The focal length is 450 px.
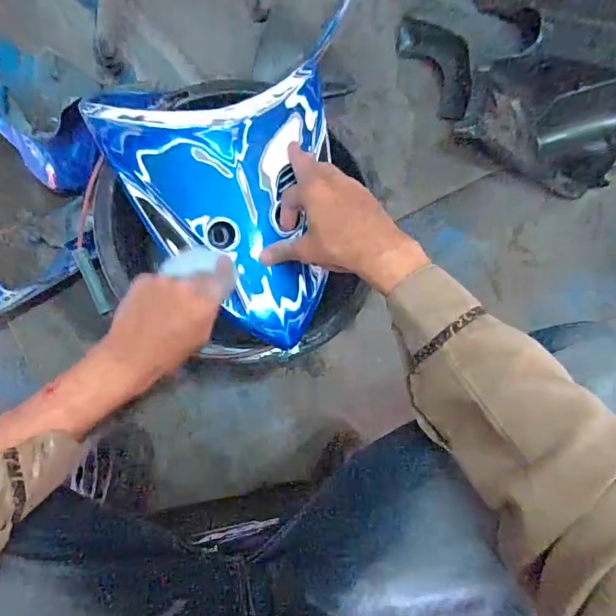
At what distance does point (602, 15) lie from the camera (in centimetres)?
85.7

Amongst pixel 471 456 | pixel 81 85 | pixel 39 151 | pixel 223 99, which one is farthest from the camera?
pixel 81 85

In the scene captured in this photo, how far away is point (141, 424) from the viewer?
679mm

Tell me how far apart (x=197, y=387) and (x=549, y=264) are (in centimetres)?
70.0

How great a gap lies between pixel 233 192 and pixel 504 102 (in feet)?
1.962

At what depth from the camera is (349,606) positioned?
373mm

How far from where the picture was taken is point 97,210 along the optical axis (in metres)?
0.484

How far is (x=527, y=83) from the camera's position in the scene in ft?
2.719

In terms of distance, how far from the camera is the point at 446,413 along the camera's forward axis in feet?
1.201

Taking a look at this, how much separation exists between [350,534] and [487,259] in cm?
61.9

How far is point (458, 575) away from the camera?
369 millimetres

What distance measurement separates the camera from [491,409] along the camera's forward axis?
337 millimetres

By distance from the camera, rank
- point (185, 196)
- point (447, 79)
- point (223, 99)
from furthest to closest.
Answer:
1. point (447, 79)
2. point (223, 99)
3. point (185, 196)

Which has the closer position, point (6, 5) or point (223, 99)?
point (223, 99)

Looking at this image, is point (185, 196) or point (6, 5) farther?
point (6, 5)

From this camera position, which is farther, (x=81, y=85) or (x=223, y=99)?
(x=81, y=85)

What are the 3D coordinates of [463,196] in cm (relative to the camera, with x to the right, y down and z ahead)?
(27.8, -20.1, 86.9)

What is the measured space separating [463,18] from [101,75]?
66.8 cm

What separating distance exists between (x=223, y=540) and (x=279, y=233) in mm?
310

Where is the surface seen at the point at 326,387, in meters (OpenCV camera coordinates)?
(0.028, 0.136, 0.768)

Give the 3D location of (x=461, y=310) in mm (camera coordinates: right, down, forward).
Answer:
(115, 3, 357)

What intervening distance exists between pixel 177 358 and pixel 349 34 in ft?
2.377

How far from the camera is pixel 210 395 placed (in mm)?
739
